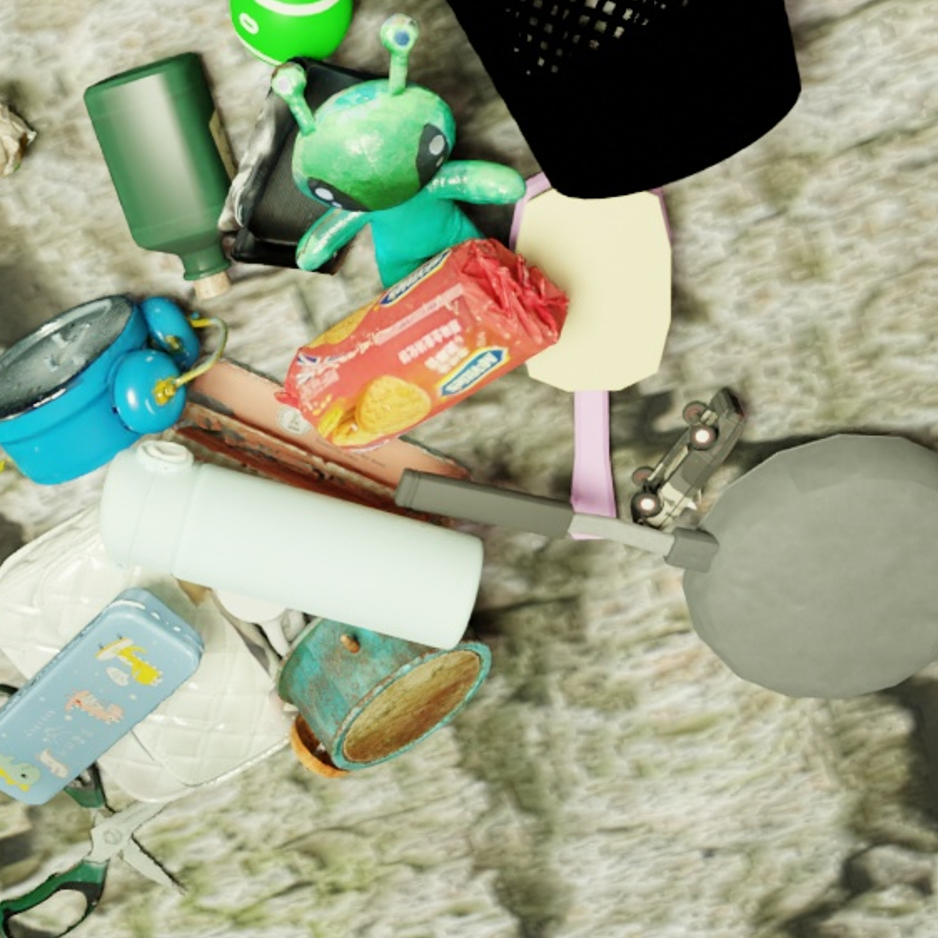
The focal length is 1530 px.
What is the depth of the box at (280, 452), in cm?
91.4
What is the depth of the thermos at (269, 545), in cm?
83.7
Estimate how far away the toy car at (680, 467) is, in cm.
89.0
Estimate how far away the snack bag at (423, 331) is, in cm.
84.1
